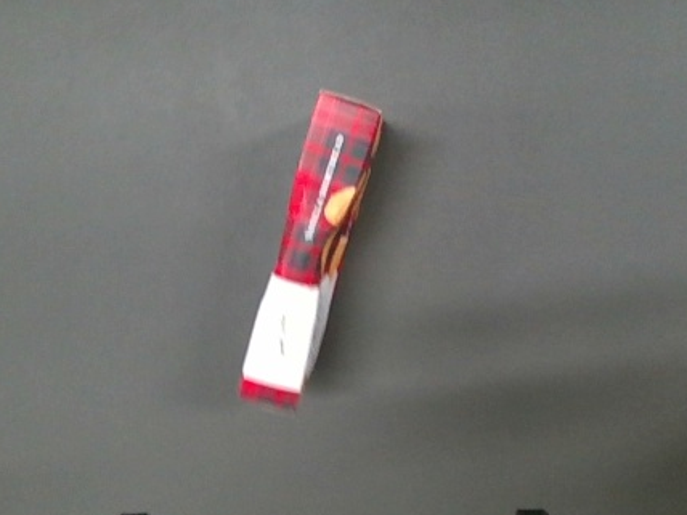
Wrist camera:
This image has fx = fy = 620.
Question: Please report the distance between the lens and the surface at x=581, y=20. Answer in inches.
Answer: Roughly 18.5 in

Question: Is the surface at x=633, y=177 less than 10 in from the camera? Yes or no?
Answer: No

Question: From where this photo was taken, how far away is the surface at x=626, y=304? Answer in inches.
Answer: Roughly 19.5 in

Question: How far off is the surface at x=649, y=506 from the surface at x=40, y=320? Answer in inches.
Answer: Roughly 21.5 in

Question: What is the distance between the camera and the surface at x=174, y=294? Answer in inches.
Answer: Roughly 20.3 in

Question: Estimate how far from the lens the surface at x=649, y=506 is. Answer in inches.
Answer: Roughly 20.4 in

Question: Taking 30 in as the threshold, is the surface at x=40, y=320 beyond it from the camera? Yes or no?
Answer: No

